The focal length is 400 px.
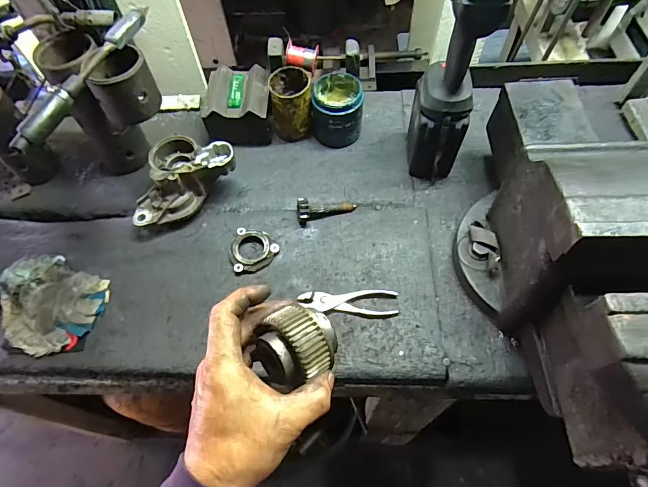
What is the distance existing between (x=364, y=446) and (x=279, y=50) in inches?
45.46

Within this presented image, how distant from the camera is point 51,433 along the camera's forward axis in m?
1.237

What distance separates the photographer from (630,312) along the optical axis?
0.309m

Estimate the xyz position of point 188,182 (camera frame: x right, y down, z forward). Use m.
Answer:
(-0.224, -0.101, 0.649)

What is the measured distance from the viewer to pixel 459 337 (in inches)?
22.61

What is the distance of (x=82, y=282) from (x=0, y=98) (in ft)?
1.037

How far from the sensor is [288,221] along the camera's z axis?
2.264 feet

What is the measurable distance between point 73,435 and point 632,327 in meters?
1.506

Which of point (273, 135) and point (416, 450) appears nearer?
point (273, 135)

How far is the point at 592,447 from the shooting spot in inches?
16.37

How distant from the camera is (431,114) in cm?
61.4

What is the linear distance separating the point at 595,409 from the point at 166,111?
2.766 ft

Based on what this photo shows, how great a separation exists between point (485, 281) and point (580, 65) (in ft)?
1.740

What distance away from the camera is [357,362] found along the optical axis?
0.562 meters

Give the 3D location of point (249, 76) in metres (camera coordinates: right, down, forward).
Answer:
(-0.141, -0.313, 0.740)

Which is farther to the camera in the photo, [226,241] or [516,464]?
[516,464]

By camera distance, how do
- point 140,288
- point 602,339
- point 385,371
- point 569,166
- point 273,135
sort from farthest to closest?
point 273,135, point 140,288, point 385,371, point 569,166, point 602,339

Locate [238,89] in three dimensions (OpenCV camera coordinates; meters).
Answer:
(-0.159, -0.286, 0.734)

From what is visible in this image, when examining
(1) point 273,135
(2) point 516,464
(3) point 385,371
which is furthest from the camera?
(2) point 516,464

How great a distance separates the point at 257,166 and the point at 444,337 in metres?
0.444

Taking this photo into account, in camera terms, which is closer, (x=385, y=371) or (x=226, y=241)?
(x=385, y=371)

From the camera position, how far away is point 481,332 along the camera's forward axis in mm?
576

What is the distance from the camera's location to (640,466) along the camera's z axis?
351 mm
